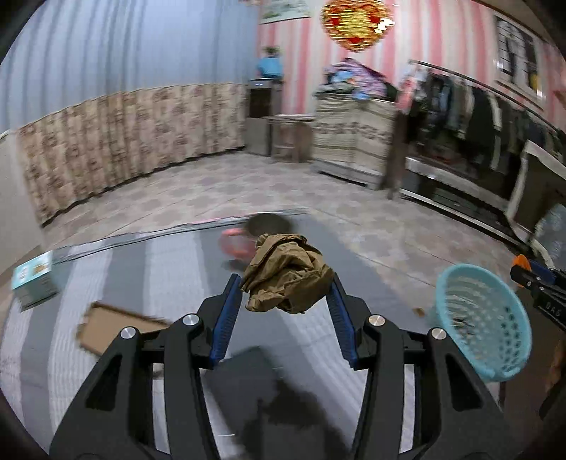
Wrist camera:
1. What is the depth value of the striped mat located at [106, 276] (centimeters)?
approximately 26.1 cm
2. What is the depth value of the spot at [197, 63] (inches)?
approximately 72.5 in
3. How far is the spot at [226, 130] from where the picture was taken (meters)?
approximately 2.606 m
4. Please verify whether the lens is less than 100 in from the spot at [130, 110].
yes
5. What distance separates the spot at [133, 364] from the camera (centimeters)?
approximately 4.5 cm
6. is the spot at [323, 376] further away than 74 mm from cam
yes
